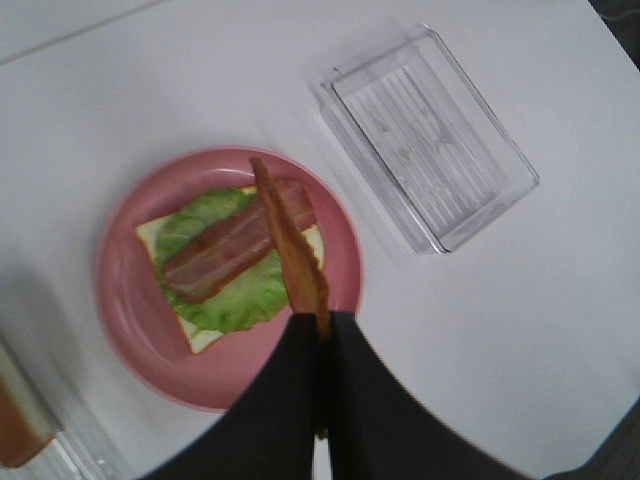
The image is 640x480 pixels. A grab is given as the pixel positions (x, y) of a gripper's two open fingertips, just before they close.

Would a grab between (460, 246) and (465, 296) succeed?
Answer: No

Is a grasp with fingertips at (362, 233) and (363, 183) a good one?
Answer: No

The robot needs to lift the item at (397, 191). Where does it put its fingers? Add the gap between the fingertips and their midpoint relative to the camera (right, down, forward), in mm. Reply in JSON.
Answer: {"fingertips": [[452, 264], [453, 216]], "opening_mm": 46, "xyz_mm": [125, 20, 458]}

